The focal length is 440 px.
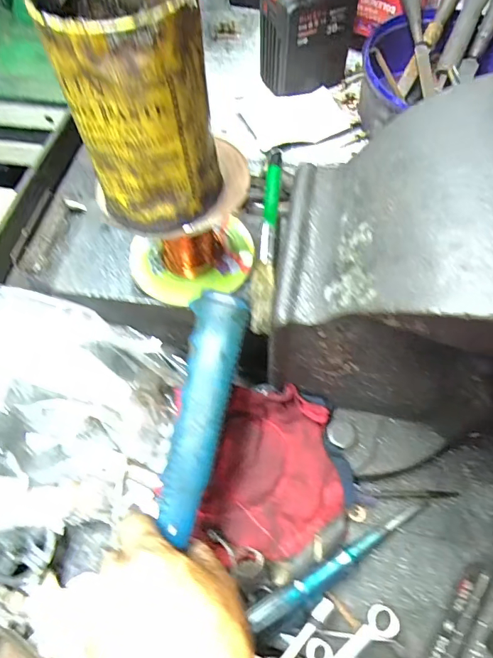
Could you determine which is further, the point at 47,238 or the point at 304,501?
the point at 47,238

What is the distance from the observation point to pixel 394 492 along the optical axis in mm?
394

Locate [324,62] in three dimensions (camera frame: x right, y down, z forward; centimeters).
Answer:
(10.8, -36.7, 59.3)

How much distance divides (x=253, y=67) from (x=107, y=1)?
492 millimetres

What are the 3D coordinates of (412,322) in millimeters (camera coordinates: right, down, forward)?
(87, -4, 229)

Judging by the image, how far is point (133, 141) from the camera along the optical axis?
0.211 m

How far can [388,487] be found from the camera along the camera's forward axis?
1.301 feet

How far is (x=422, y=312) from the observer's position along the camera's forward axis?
221 millimetres

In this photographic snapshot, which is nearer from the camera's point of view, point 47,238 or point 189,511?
point 189,511

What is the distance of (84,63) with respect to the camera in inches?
7.08

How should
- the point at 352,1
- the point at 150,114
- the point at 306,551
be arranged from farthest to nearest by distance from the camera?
the point at 352,1, the point at 306,551, the point at 150,114

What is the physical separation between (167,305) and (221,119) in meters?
0.387

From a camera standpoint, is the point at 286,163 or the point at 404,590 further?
the point at 286,163

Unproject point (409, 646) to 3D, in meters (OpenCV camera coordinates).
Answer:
(0.129, 0.251, 0.352)

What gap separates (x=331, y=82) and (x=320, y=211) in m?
0.417

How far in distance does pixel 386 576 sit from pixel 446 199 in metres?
0.307

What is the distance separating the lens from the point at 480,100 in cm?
26.5

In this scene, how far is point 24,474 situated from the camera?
0.400 meters

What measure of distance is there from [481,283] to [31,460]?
0.404m

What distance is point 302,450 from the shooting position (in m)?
0.380

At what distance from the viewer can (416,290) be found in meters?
0.227

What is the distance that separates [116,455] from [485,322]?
0.325 m

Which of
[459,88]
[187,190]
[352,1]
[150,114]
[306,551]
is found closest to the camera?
[150,114]
